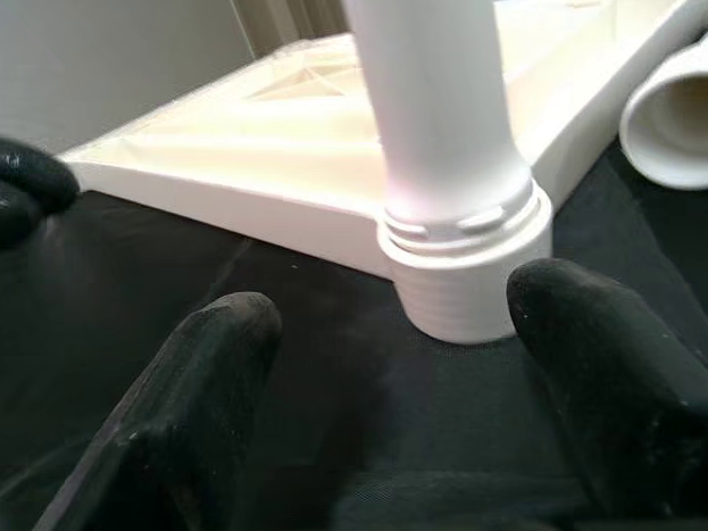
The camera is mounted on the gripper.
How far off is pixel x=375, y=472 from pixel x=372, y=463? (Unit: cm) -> 0.4 centimetres
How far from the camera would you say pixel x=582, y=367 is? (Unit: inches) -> 2.9 inches
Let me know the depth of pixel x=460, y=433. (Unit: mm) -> 122 millimetres
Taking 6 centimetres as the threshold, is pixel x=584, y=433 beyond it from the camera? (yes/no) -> yes
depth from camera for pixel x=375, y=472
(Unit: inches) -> 4.7 inches
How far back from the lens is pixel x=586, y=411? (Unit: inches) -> 2.9 inches
